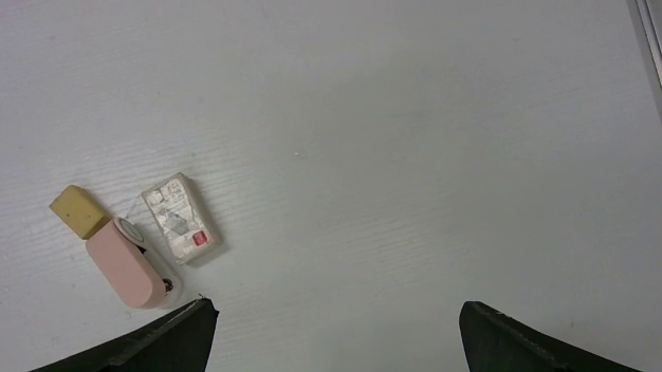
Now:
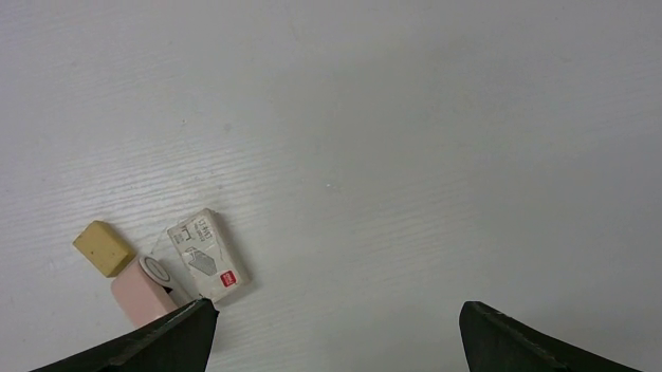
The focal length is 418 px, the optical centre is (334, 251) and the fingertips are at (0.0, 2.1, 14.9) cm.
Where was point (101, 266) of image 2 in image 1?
[77, 228]
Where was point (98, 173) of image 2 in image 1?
[75, 142]
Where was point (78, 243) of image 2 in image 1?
[54, 206]
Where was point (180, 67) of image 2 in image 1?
[155, 42]
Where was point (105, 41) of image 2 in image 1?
[82, 17]
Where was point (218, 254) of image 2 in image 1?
[190, 216]
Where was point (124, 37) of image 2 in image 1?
[101, 14]
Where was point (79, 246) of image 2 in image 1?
[55, 209]
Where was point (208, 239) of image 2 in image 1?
[181, 201]
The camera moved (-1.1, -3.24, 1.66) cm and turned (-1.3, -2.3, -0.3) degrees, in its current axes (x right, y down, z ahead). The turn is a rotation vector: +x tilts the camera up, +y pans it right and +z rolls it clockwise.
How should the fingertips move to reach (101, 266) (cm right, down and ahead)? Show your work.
In image 1: (77, 228)
Lens distortion: small
Corrected for the turn = (77, 228) rotated by (1.3, 2.3, 0.3) degrees = (99, 218)
Disparity in y = 218 - 266 = -48 px
Pixels from centre = 218 - 251 = -33 px
Depth = (focal length * move down - pixels from centre * move ahead) / disparity = (418 * (-3.24) - (-33) * 1.66) / (-48) = (-1354.32 - (-54.78)) / (-48) = -1299.54 / (-48) = 27.1 cm
Right of the camera ≈ -15.3 cm
Down from the camera ≈ 1.0 cm
Offset = (right, down, depth) - fingertips = (-15.3, 1.0, 27.1) - (0.0, 2.1, 14.9) = (-15.3, -1.1, 12.2) cm
Would the fingertips close on that exact spot? no
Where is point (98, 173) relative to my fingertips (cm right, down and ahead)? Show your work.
In image 1: (75, 142)
Lens distortion: small
Corrected for the turn = (75, 142) rotated by (1.3, 2.3, 0.3) degrees = (97, 133)
Disparity in y = 133 - 173 = -40 px
Pixels from centre = 133 - 251 = -118 px
Depth = (focal length * move down - pixels from centre * move ahead) / disparity = (418 * (-3.24) - (-118) * 1.66) / (-40) = (-1354.32 - (-195.88)) / (-40) = -1158.44 / (-40) = 29.0 cm
Right of the camera = (x - centre x) * depth / focal length = (98 - 334) * 29.0 / 418 = -16.4 cm
Down from the camera = (y - centre y) * depth / focal length = (173 - 251) * 29.0 / 418 = -5.4 cm
Offset = (right, down, depth) - fingertips = (-16.4, -5.4, 29.0) - (0.0, 2.1, 14.9) = (-16.4, -7.5, 14.1) cm
Would the fingertips close on that exact spot? no
